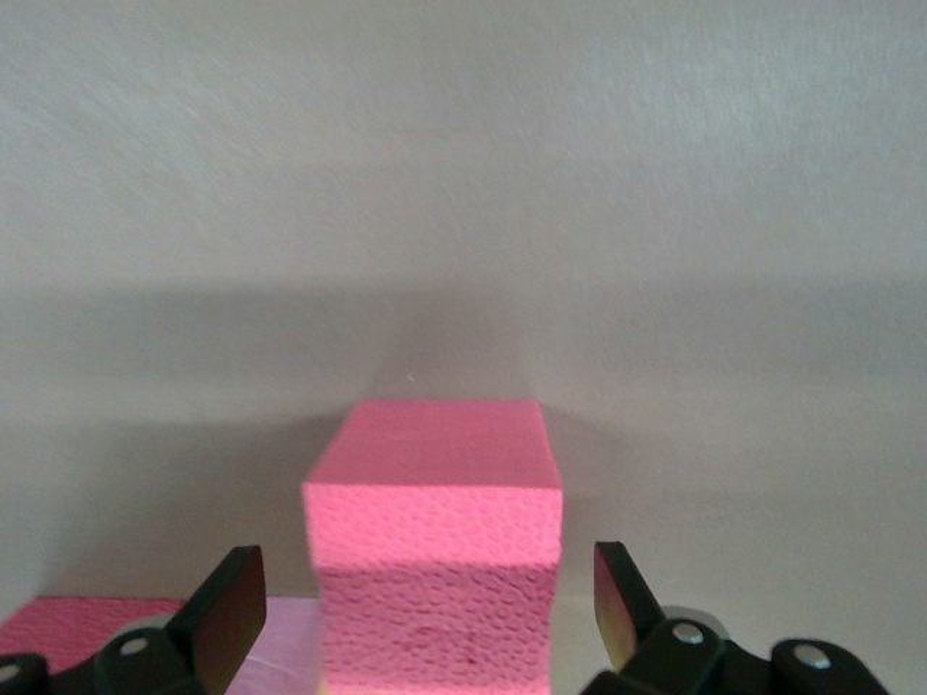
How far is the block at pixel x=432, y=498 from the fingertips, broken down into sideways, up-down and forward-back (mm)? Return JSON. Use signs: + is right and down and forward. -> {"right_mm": 3, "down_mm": -32, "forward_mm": -37}
